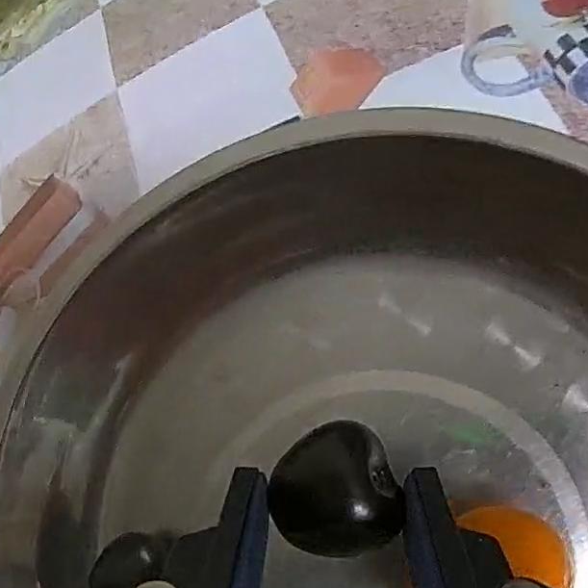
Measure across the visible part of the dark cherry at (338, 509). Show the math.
Physical size ≈ 2.8 cm
Opposite edges: (306, 434), (359, 555)
Size in the image = √((359 − 306)² + (555 − 434)²) = 132 px
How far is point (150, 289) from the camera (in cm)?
16.6
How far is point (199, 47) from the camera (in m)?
0.209
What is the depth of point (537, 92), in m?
0.165
